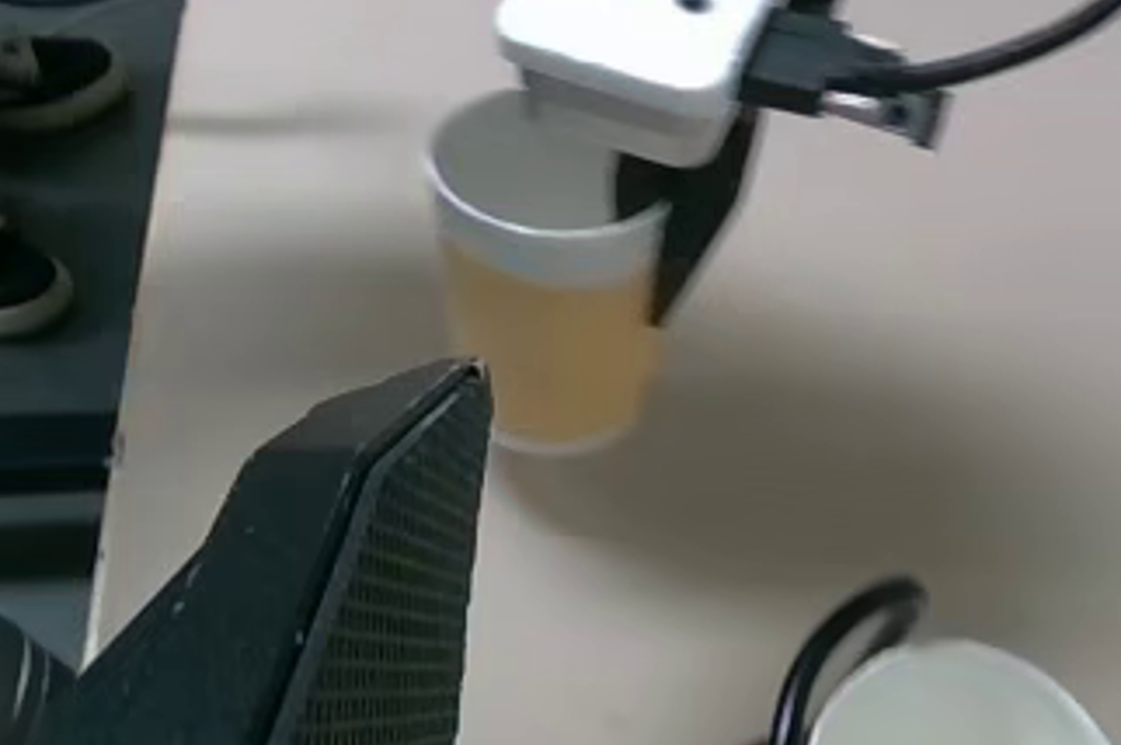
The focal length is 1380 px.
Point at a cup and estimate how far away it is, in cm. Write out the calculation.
Location: (544, 266)
Opposite edges: (448, 287), (654, 254)
Size in pixels = sqrt((654 - 448)**2 + (287 - 254)**2) = 209 px
Physical size ~ 5.4 cm
Depth = focal length * physical size / size in pixels = 1380 * 5.4 / 209 = 35.7 cm
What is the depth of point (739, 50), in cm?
25.8
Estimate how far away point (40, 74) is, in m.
1.39
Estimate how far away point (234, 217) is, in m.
0.45
